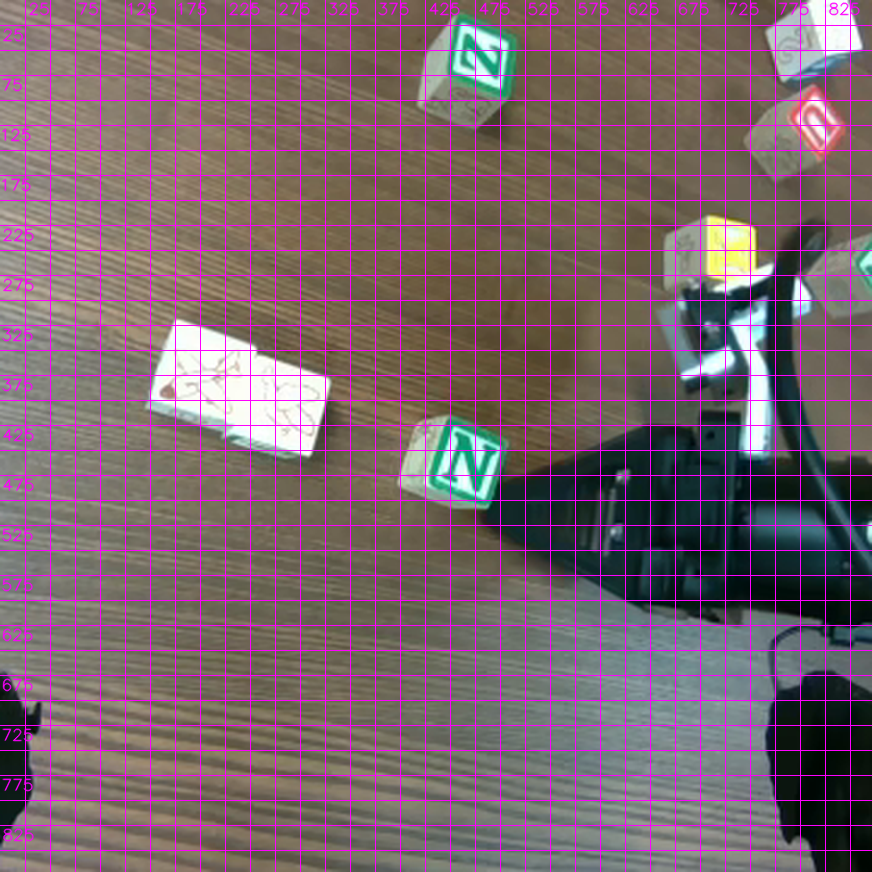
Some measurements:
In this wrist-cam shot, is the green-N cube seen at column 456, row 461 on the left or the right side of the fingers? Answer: right
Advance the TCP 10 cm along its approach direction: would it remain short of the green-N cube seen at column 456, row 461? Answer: Yes.
